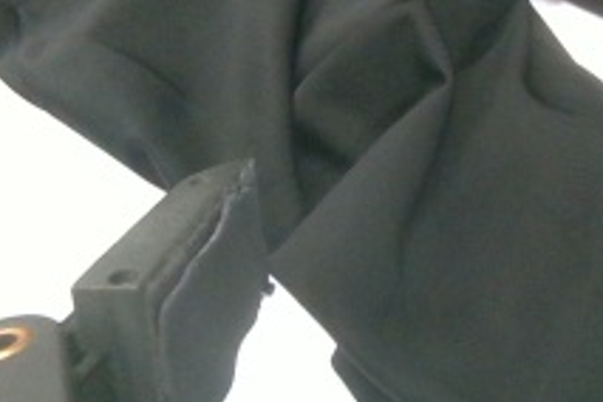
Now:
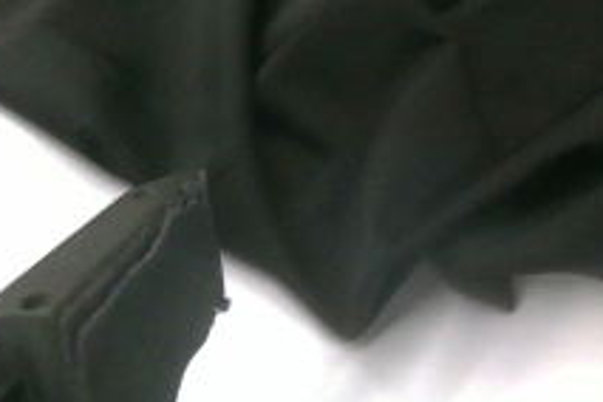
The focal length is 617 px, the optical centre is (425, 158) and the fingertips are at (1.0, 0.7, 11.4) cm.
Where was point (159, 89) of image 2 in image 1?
[203, 101]
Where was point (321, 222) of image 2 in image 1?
[349, 232]
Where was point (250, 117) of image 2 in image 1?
[289, 134]
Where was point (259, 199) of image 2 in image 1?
[294, 212]
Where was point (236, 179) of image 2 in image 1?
[277, 195]
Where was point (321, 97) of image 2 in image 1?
[355, 117]
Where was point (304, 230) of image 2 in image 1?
[333, 240]
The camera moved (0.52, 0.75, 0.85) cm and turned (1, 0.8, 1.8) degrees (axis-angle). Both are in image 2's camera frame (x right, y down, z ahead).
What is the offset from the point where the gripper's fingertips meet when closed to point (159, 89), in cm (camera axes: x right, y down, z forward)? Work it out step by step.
Match in image 1: (203, 101)
Lens distortion: small
With the camera's turn undone = (203, 101) rotated by (-1, -0.8, -1.8) degrees = (192, 119)
Parallax in x = 192 - 159 = 33 px
Pixels from centre = 192 - 425 = -233 px
Depth = (focal length * move right - pixels from centre * move ahead) / parallax = (617 * 0.52 - (-233) * 0.85) / 33 = (320.84 - (-198.05)) / 33 = 518.89 / 33 = 15.7 cm
Right of the camera = (x - centre x) * depth / focal length = (159 - 425) * 15.7 / 617 = -6.8 cm
Down from the camera = (y - centre y) * depth / focal length = (89 - 158) * 15.7 / 617 = -1.8 cm
From the fingertips = (right, down, depth) - fingertips = (-6.8, -1.8, 15.7) - (1.0, 0.7, 11.4) = (-7.8, -2.5, 4.3) cm
Between the fingers? no
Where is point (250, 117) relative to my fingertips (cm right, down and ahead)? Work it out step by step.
Match in image 1: (289, 134)
Lens distortion: small
With the camera's turn undone = (289, 134) rotated by (-1, -0.8, -1.8) degrees = (279, 149)
Parallax in y = 149 - 117 = 32 px
Pixels from centre = 149 - 158 = -9 px
Depth = (focal length * move down - pixels from centre * move ahead) / parallax = (617 * 0.75 - (-9) * 0.85) / 32 = (462.75 - (-7.65)) / 32 = 470.4 / 32 = 14.7 cm
Right of the camera = (x - centre x) * depth / focal length = (250 - 425) * 14.7 / 617 = -4.2 cm
Down from the camera = (y - centre y) * depth / focal length = (117 - 158) * 14.7 / 617 = -1.0 cm
From the fingertips = (right, down, depth) - fingertips = (-4.2, -1.0, 14.7) - (1.0, 0.7, 11.4) = (-5.2, -1.7, 3.3) cm
Between the fingers? no
